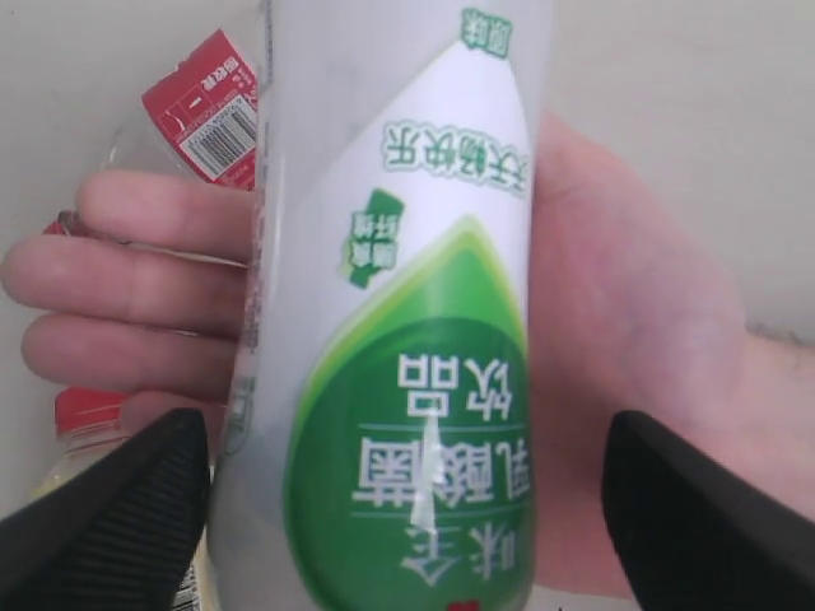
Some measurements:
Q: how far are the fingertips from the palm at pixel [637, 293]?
5.6 centimetres.
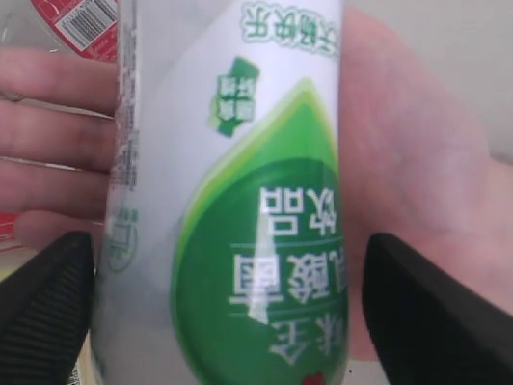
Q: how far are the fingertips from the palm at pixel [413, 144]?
6.2 centimetres.
